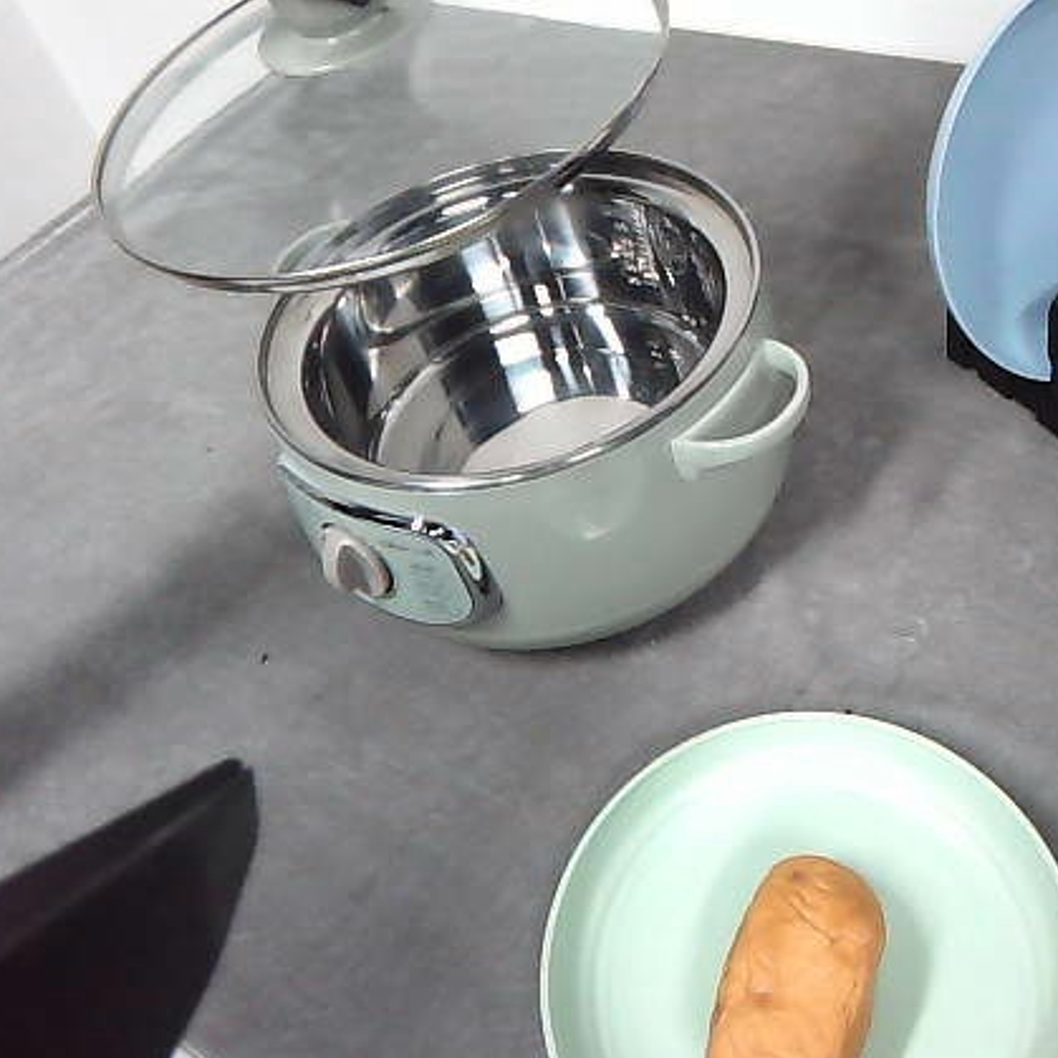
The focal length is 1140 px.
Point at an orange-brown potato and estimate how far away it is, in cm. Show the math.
Position in the image: (789, 1026)
Opposite edges: (725, 971), (870, 1007)
Apparent size = √((870 - 725)² + (1007 - 971)²) = 149 px
True size ≈ 5.0 cm
Distance = focal length · true size / apparent size = 1140 · 5.0 / 149 = 38.3 cm
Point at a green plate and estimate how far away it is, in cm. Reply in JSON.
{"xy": [980, 1021], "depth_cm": 41.6}
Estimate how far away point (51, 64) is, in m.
1.479
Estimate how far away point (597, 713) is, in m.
0.535
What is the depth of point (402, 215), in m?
0.576
